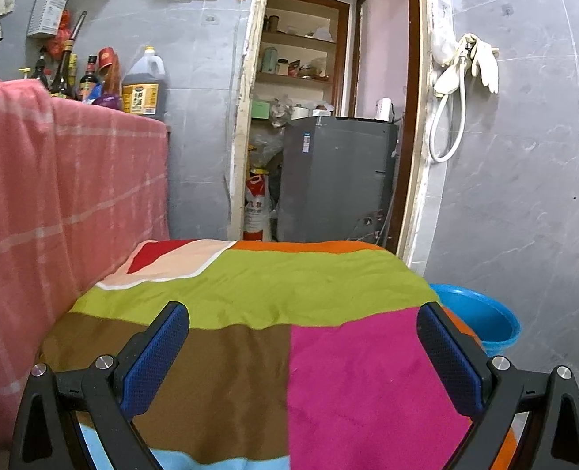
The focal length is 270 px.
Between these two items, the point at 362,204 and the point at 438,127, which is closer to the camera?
the point at 438,127

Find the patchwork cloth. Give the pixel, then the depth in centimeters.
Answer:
(255,348), 24.3 centimeters

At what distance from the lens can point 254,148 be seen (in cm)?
176.8

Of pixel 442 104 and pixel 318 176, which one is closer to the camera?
pixel 442 104

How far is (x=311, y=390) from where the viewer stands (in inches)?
8.18

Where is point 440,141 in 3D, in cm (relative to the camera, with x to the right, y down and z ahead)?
(61.8, -38.5, 94.2)

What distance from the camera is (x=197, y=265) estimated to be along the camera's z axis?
396 mm

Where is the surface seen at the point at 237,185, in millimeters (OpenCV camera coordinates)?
(-168, -160, 856)

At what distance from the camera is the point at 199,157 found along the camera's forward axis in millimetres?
790

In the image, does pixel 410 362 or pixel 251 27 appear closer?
pixel 410 362

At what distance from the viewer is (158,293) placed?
11.59 inches

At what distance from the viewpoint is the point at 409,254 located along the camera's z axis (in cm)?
110.3

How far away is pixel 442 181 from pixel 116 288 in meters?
1.165

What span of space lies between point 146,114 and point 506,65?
120.0 cm

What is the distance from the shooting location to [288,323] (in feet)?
0.949

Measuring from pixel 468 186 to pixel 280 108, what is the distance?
1486mm

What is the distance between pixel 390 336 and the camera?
26.7 cm

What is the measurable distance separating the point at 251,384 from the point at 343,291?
0.201 m
